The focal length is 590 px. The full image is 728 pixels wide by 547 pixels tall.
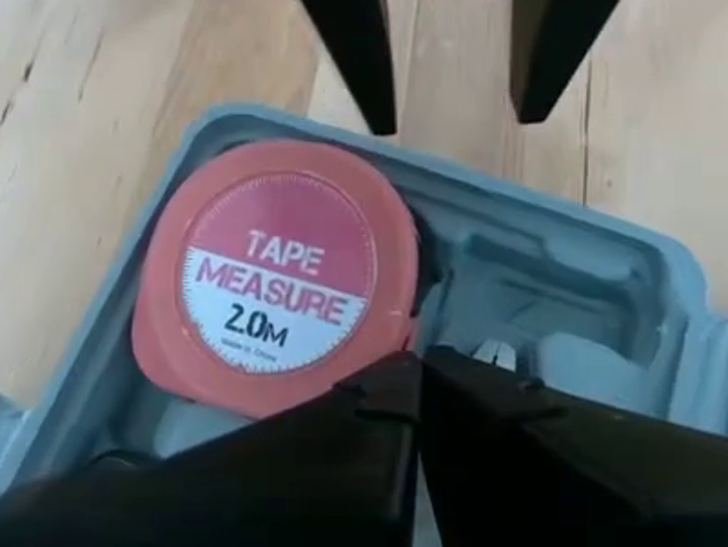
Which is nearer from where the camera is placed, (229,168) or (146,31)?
(229,168)

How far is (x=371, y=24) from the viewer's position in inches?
2.93

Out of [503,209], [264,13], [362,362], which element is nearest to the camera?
[362,362]

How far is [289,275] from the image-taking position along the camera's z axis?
103mm

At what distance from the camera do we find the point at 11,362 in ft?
0.491

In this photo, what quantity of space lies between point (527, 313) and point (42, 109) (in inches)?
6.01

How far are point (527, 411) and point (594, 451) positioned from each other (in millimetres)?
11

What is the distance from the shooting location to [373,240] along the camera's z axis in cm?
10.3

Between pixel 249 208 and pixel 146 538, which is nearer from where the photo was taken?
pixel 146 538

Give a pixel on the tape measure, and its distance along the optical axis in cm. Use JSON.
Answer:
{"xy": [273, 284], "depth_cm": 10.3}

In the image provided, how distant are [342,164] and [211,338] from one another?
3.9 centimetres

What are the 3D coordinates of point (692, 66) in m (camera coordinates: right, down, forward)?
(0.094, -0.059, 0.168)

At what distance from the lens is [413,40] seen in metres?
0.177

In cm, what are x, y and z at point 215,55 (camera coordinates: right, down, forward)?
(-4.6, -6.7, 17.9)

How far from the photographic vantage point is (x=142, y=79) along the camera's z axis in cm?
17.7

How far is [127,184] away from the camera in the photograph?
16.5 centimetres

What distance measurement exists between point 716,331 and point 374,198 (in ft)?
0.247

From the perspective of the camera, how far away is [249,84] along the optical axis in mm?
174
